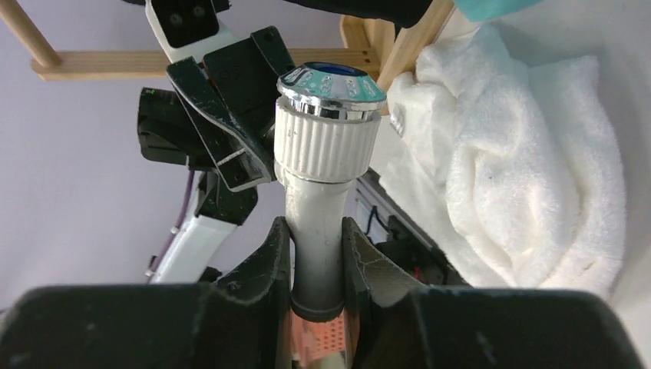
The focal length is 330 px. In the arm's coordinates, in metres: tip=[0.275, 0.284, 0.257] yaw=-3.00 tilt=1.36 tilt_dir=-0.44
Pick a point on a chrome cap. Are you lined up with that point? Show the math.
Chrome cap: pixel (334, 84)
Where the gripper would land, going straight down: right of the picture
Gap right in the picture ≈ 0.026 m (as if seen from straight overhead; perspective puts the point's pixel left of the landing spot)
Gap up in the picture ≈ 0.060 m
Picture right, in the arm's axes = (cos(yaw), sin(yaw)) = (cos(-3.00), sin(-3.00)) = (-0.990, -0.141)
Picture up, in the arm's axes = (-sin(yaw), cos(yaw)) = (0.141, -0.990)
Move = gap right * picture right + gap up * picture up = 0.026 * (-0.990, -0.141) + 0.060 * (0.141, -0.990) = (-0.017, -0.063) m
Goal = tip + move = (0.275, 0.284) + (-0.017, -0.063) = (0.258, 0.221) m
Length of the move = sqrt((-0.017)^2 + (-0.063)^2) = 0.065 m
Lined up (within 0.02 m)? 0.065 >= 0.02, so no
